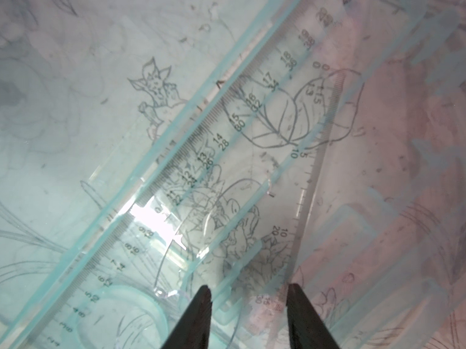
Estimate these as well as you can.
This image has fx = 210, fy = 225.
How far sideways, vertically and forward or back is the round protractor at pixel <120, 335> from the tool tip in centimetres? left 7.0 cm, down 3.2 cm, forward 0.1 cm
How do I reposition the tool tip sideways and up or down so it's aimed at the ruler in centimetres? left 2.0 cm, up 2.5 cm
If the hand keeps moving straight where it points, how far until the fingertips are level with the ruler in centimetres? about 2.0 cm
